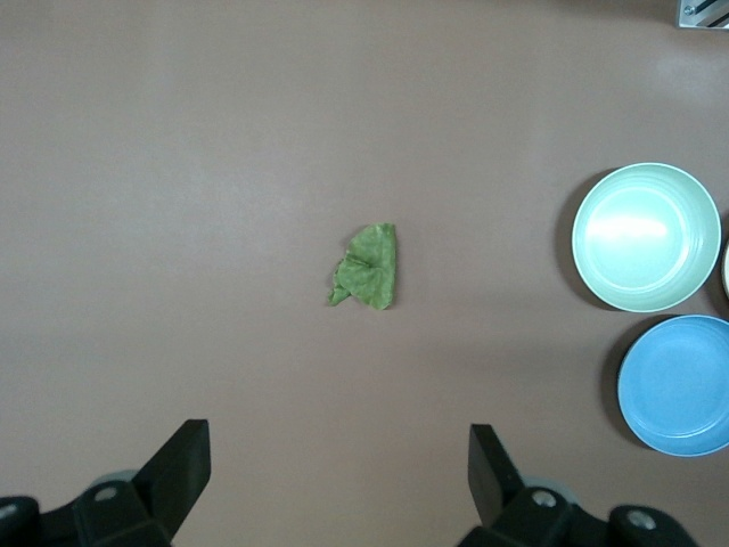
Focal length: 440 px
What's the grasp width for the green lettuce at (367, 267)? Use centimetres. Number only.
7.7
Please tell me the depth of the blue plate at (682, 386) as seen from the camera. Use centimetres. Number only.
61.4
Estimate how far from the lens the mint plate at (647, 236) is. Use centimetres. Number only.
59.8
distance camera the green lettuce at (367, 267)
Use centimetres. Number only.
58.7
